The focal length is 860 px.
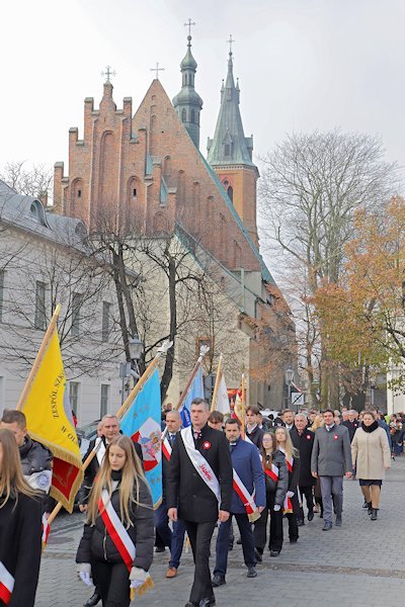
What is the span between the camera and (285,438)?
11.4m

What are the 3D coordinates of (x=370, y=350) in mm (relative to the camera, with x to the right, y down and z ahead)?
(6237, 1752, 32062)

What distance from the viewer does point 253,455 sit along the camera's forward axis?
9289 mm

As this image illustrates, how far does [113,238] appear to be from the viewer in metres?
29.6

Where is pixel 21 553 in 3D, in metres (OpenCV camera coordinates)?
(-0.92, 1.28, 4.39)

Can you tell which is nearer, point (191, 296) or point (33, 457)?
point (33, 457)

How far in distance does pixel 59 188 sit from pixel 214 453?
4577cm

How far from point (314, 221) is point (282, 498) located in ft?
111

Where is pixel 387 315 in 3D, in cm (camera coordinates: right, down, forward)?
(690, 44, 3219)

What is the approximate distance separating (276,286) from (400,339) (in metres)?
9.96

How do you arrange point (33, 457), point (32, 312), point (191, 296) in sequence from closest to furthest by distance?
point (33, 457) < point (32, 312) < point (191, 296)

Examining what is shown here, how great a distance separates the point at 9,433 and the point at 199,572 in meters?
3.46

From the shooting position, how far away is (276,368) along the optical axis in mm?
47125

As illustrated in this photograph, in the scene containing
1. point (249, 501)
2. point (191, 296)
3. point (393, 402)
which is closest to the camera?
point (249, 501)

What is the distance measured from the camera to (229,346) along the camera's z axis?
5109 centimetres

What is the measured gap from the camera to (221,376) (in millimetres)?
12273

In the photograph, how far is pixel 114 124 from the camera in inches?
2077

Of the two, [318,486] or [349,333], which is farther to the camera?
[349,333]

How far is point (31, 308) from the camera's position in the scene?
27.9 metres

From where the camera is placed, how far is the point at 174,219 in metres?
45.2

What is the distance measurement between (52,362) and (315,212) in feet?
122

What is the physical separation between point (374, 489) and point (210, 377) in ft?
56.6

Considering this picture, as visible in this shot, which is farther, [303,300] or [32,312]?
[303,300]
